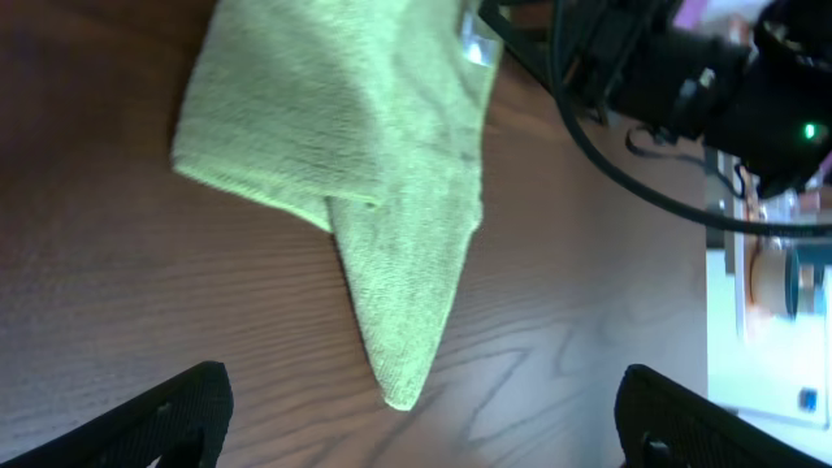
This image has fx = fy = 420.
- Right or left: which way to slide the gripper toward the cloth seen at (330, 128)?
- left
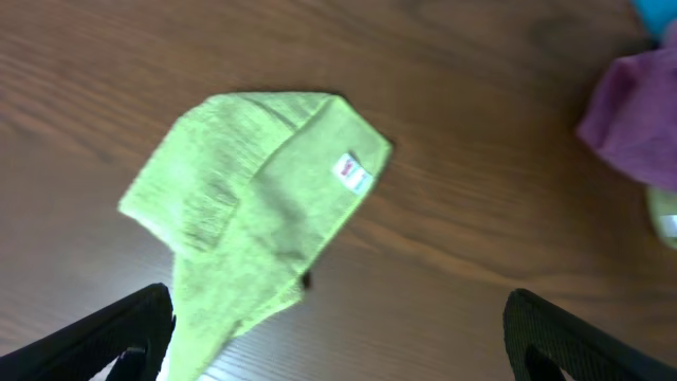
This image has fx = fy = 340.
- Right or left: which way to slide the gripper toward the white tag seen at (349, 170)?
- right
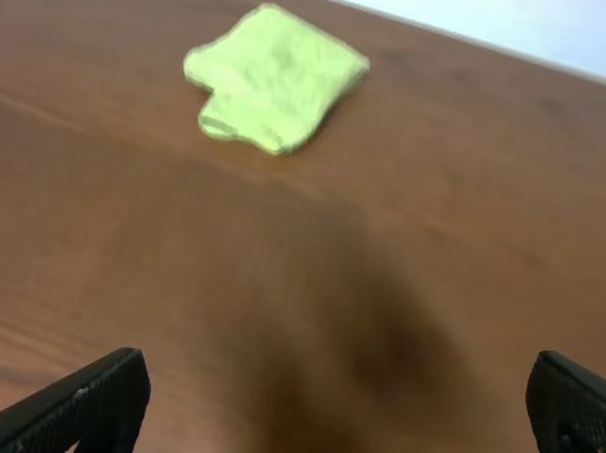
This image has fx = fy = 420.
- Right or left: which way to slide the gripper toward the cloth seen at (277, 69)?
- left
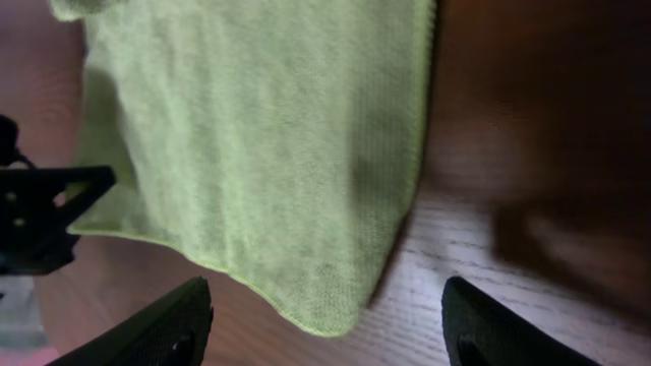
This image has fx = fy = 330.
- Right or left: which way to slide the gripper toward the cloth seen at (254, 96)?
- left
